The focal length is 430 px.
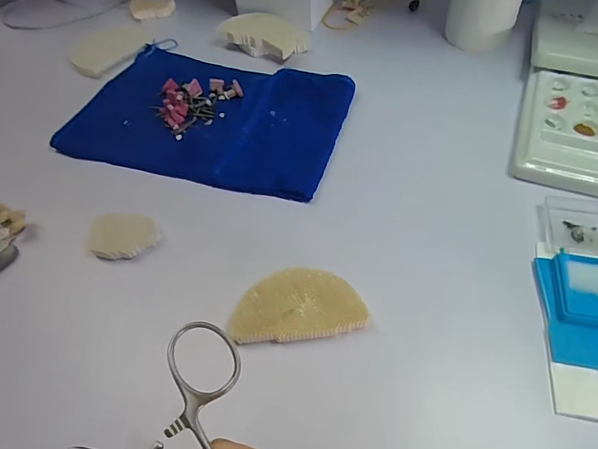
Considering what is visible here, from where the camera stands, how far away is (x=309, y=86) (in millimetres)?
369

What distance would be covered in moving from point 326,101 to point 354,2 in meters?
0.175

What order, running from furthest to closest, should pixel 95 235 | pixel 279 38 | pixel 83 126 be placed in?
1. pixel 279 38
2. pixel 83 126
3. pixel 95 235

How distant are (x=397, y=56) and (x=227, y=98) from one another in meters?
0.172

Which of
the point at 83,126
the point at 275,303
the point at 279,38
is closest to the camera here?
the point at 275,303

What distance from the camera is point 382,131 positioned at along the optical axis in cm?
40.8

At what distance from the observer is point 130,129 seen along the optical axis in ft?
1.163

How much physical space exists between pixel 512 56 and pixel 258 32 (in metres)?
0.236

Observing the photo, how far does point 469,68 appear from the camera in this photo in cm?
40.0

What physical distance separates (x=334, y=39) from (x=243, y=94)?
0.123 metres

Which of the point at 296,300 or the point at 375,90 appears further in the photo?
the point at 375,90

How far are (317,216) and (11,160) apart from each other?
120.6cm

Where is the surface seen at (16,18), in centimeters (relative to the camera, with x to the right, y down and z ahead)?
(-32.0, -23.4, 49.8)

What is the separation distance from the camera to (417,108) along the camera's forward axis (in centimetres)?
40.0

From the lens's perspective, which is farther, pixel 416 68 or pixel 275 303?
pixel 416 68

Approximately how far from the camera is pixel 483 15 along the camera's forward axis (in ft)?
1.248

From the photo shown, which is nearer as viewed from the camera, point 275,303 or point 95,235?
point 275,303

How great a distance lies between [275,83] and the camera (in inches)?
14.86

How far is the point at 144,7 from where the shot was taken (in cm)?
47.3

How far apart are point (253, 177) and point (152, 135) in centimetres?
10.1

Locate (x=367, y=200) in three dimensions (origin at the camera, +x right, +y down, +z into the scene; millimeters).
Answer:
(68, -24, 420)

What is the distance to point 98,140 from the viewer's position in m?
0.344

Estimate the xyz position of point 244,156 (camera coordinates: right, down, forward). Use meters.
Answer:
(-0.041, -0.051, 0.324)
